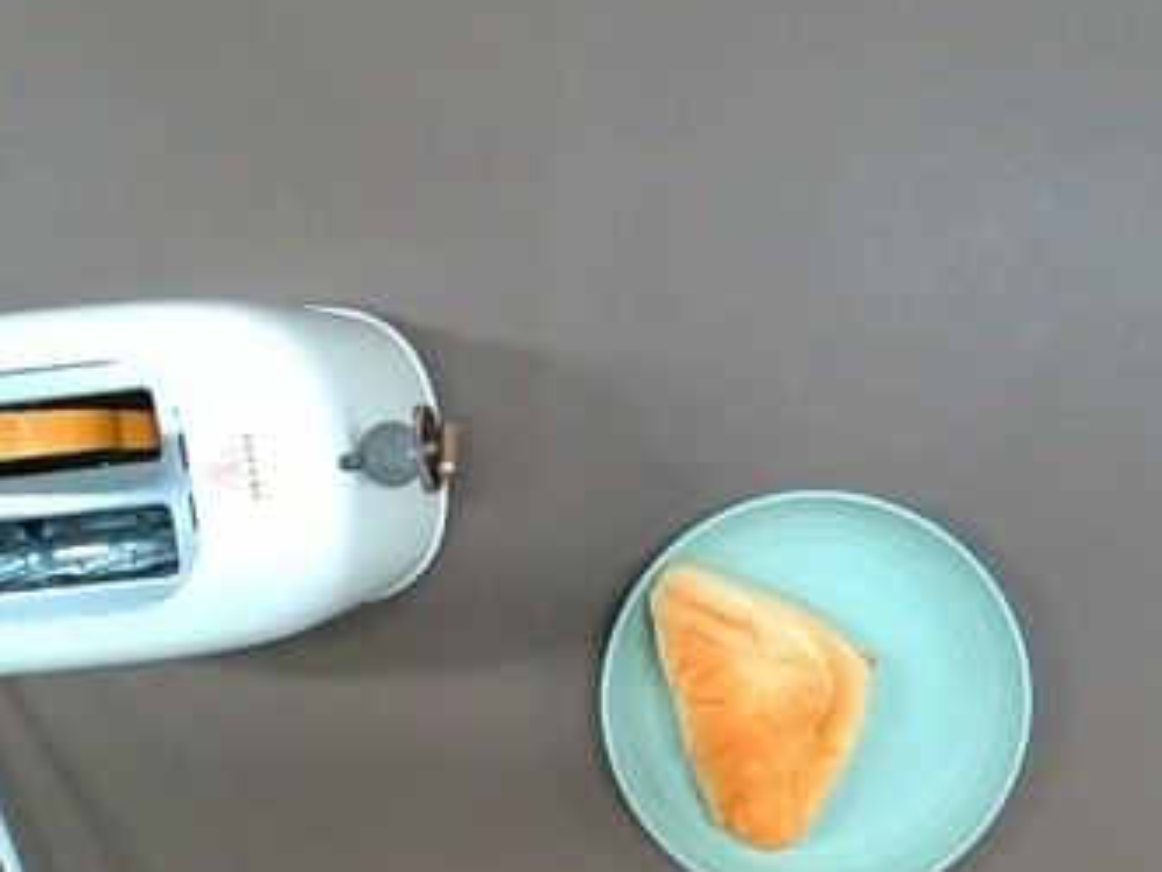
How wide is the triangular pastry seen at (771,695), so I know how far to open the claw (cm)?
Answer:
I'd say 9.7 cm.
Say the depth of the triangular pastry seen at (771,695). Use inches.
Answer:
Somewhere near 23.6 in.
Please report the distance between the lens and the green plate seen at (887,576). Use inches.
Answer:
25.0 in from the camera.
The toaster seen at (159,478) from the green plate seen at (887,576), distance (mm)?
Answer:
Around 315 mm, point to point.
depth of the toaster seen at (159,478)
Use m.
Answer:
0.482 m from the camera.
